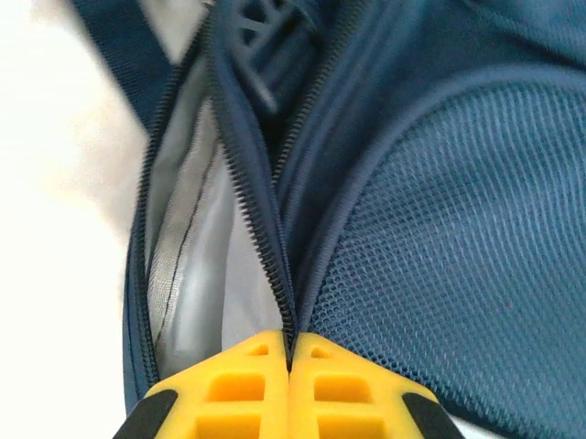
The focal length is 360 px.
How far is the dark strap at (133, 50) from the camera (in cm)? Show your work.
Real span ≈ 2.0 cm
Edge pixels: (108, 64), (156, 39)
Apparent span = √((156 − 108)² + (64 − 39)²) = 54 px
Depth = focal length × real span / apparent span = 360 × 2.0 / 54 = 13.3 cm
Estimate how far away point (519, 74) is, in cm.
12.8
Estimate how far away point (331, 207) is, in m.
0.121
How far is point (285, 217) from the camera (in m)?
0.116
